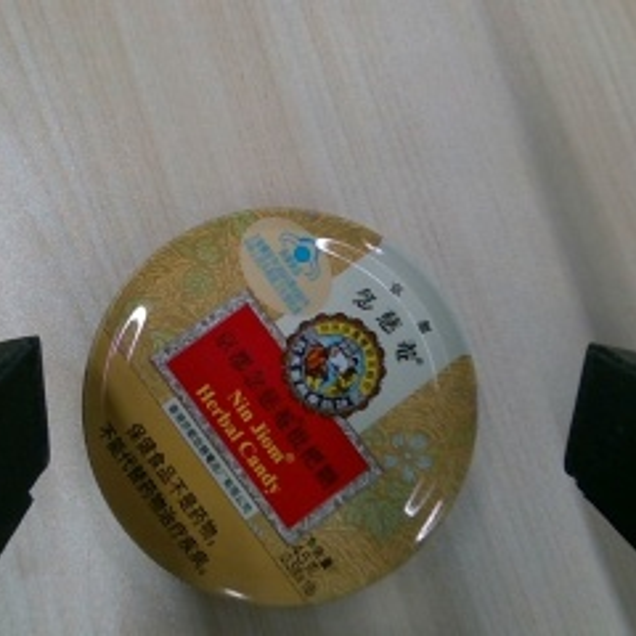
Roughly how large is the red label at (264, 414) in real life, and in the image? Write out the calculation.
True size ≈ 3.6 cm
Opposite edges: (205, 335), (329, 500)
Apparent size = √((329 - 205)² + (500 - 335)²) = 206 px
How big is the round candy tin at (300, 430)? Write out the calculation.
True size ≈ 6.8 cm
Opposite edges: (140, 270), (417, 547)
Apparent size = √((417 - 140)² + (547 - 270)²) = 392 px
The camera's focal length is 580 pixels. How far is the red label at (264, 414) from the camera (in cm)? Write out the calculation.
Depth = focal length × true size / apparent size = 580 × 3.6 / 206 = 10.1 cm
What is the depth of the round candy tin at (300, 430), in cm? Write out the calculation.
Depth = focal length × true size / apparent size = 580 × 6.8 / 392 = 10.1 cm
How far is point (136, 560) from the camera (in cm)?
12.2
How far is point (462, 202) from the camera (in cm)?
12.8
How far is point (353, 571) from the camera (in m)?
0.099
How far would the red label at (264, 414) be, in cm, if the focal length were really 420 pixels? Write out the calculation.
Depth = focal length × true size / apparent size = 420 × 3.6 / 206 = 7.3 cm
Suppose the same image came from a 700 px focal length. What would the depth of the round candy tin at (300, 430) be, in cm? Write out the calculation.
Depth = focal length × true size / apparent size = 700 × 6.8 / 392 = 12.1 cm
